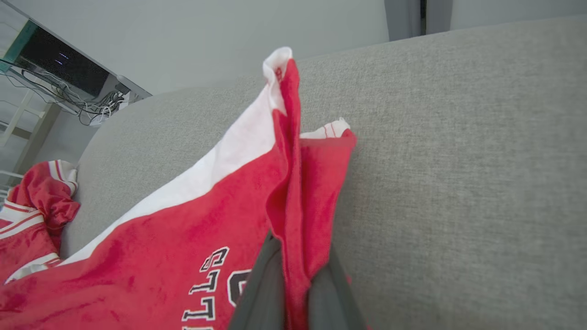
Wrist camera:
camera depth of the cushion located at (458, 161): 13.9 cm
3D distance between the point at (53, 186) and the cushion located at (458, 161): 48.8 cm
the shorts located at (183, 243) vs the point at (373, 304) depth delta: 3.7 cm
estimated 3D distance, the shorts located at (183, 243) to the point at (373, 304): 12.8 cm
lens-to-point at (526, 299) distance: 9.8 cm
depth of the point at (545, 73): 14.3 cm
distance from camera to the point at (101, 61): 76.2 cm
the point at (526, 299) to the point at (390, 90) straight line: 15.7 cm
